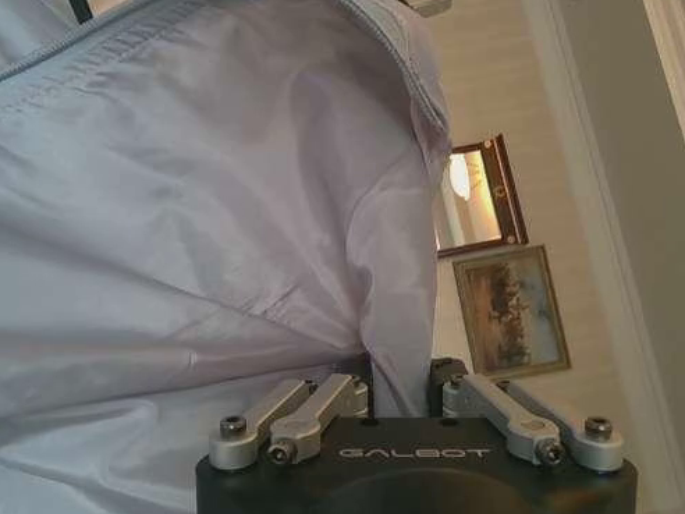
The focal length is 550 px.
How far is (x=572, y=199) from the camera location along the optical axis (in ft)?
11.754

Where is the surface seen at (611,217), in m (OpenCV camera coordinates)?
(1.795, -0.260, 3.527)

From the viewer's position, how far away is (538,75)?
3698 mm

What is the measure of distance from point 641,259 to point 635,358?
660 millimetres

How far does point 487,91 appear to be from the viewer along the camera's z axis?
3.704 m

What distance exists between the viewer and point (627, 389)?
11.225ft

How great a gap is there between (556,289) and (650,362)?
0.758 meters

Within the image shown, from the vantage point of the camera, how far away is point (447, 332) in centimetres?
342.0

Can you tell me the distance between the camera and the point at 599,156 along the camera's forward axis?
3.556 meters

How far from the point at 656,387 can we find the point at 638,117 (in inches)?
67.45

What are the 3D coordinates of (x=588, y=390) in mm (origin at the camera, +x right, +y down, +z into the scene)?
(1582, 861, 3434)

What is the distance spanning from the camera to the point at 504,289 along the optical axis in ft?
11.587

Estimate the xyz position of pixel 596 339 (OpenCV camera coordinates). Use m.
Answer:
(1.655, 0.535, 3.468)

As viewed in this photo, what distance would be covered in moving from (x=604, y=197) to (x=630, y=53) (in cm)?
97.0

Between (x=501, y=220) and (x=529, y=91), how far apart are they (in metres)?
0.952

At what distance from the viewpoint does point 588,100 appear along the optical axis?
139.80 inches

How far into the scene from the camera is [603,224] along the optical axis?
139.90 inches

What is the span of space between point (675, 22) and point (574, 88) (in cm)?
104.0
